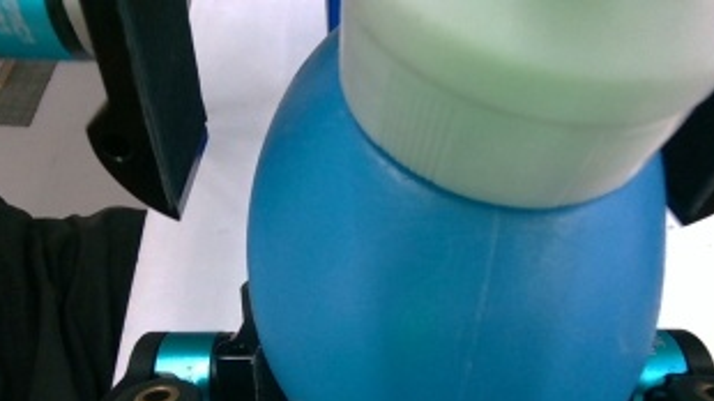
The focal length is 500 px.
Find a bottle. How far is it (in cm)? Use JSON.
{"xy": [454, 224], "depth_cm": 4.4}
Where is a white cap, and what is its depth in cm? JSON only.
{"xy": [523, 97], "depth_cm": 3.3}
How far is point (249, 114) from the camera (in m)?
0.435
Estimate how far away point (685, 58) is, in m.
0.032
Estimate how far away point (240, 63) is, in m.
0.463
